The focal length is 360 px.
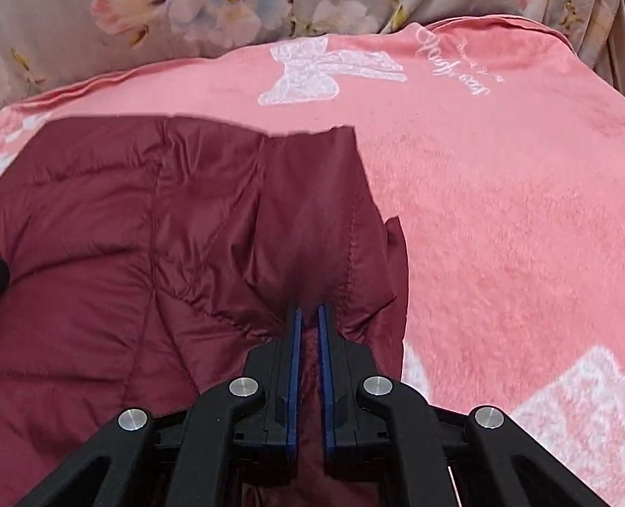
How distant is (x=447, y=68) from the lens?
0.484 meters

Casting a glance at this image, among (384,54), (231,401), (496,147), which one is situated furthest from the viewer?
(384,54)

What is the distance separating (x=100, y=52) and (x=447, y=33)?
66.4cm

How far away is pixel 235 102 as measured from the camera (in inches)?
17.06

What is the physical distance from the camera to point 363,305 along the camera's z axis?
0.134 meters

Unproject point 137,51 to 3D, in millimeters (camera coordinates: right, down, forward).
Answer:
(-332, -376, 537)

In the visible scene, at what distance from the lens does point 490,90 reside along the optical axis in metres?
0.401

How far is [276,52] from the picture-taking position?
1.814 ft

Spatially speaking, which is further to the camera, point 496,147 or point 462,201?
point 496,147

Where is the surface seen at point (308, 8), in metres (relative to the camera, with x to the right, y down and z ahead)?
(-0.007, -0.454, 0.552)

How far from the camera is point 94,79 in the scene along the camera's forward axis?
55.9cm

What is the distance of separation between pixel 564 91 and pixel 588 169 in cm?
24.0

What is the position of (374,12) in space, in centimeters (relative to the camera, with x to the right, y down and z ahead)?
(11.7, -45.0, 55.3)

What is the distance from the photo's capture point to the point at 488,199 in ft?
0.795

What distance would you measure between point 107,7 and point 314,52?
0.387m

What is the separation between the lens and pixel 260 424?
0.069 meters

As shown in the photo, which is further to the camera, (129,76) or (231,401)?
(129,76)

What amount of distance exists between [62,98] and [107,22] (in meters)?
0.200

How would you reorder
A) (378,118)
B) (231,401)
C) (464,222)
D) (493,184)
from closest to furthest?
(231,401) < (464,222) < (493,184) < (378,118)

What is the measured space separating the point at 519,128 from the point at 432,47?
0.318 m

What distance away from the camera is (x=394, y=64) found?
0.521 meters

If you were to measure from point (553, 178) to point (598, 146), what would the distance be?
121mm
